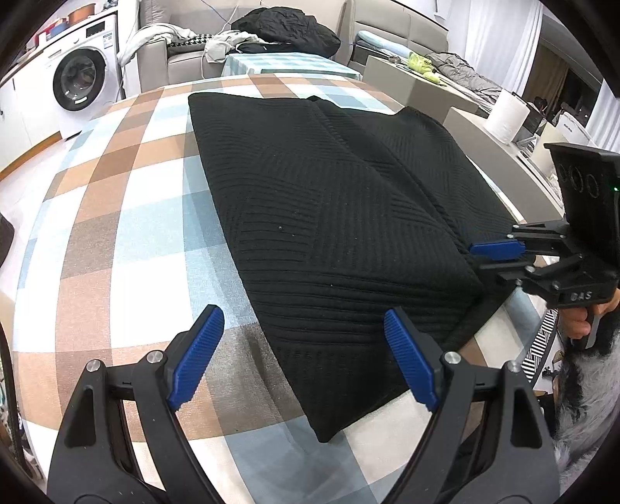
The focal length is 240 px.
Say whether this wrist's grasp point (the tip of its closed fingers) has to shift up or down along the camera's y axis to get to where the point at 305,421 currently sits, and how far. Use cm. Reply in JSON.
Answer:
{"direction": "down", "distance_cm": 7.1}

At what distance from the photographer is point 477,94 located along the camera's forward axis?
183.5 cm

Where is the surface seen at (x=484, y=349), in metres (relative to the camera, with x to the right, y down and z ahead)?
(0.163, 0.094, 0.147)

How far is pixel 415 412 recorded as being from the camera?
0.118 m

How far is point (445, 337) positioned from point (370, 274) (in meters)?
0.082

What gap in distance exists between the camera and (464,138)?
0.425 meters

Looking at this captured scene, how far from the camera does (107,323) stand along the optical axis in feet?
0.400

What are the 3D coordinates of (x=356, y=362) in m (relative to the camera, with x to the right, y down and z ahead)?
(0.030, 0.064, 0.114)

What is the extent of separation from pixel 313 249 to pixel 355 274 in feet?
0.098

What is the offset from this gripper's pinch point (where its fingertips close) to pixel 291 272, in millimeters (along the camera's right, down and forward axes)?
(-5, -18, 3)

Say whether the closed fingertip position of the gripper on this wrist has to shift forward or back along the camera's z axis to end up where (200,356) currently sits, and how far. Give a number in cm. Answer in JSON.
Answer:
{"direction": "back", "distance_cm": 4.9}

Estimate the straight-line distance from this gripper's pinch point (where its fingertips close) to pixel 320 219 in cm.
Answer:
6.0

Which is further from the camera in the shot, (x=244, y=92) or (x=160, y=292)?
(x=244, y=92)

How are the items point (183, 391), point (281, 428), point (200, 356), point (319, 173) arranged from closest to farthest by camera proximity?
point (183, 391) < point (200, 356) < point (281, 428) < point (319, 173)

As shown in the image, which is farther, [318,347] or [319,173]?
[319,173]

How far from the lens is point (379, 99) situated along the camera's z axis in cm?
49.1

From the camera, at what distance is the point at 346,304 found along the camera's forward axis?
0.126 meters

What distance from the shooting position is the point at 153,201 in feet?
0.633

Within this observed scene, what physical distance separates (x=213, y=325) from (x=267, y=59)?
1472 millimetres

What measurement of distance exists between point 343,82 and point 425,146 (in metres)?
0.401

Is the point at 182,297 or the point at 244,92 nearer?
the point at 182,297

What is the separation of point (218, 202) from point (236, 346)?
0.101 meters

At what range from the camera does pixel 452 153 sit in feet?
0.934

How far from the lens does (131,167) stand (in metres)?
0.220

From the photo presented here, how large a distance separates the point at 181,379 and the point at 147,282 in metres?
0.113

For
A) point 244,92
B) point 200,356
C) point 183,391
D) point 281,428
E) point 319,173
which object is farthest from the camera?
point 244,92

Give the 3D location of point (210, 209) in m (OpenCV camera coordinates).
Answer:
(-0.080, -0.030, 0.196)
